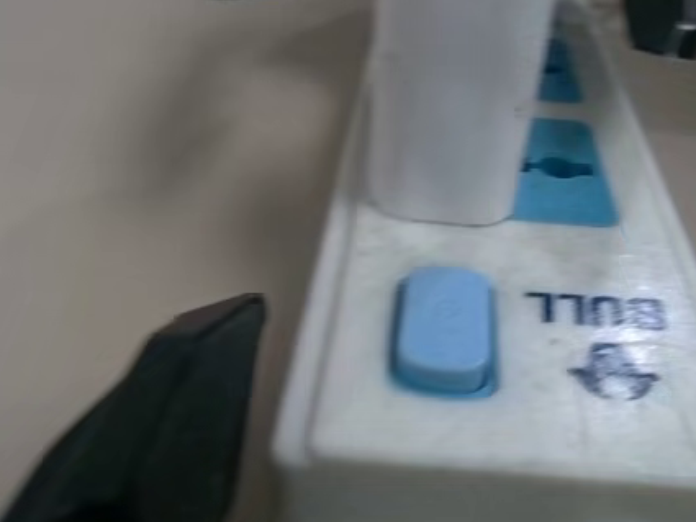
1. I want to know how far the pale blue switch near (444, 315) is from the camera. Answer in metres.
0.085 metres
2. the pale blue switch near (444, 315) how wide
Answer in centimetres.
1.3 centimetres
